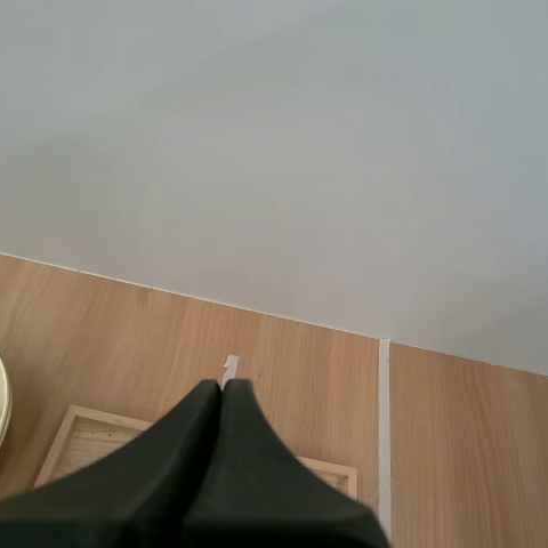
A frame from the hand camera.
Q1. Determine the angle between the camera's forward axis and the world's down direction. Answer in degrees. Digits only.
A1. 36

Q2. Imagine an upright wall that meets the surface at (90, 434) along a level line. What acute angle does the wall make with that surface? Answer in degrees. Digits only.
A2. 88

